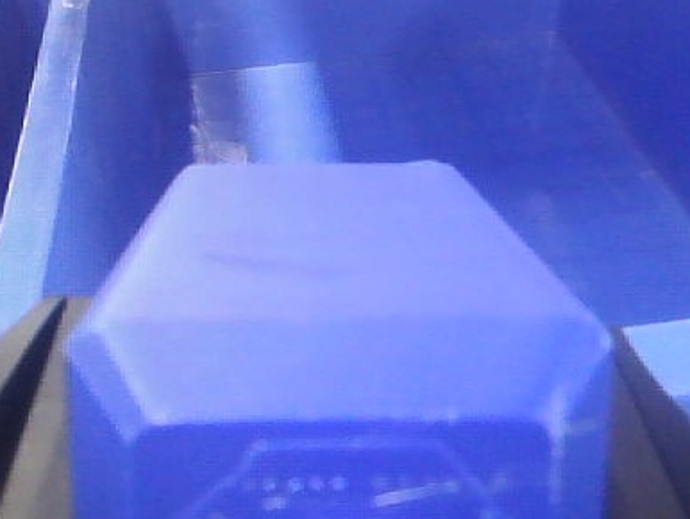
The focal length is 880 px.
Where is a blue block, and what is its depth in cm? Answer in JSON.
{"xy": [340, 389], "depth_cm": 6.6}
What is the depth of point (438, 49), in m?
0.671
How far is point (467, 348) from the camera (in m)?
0.071
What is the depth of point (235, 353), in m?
0.070
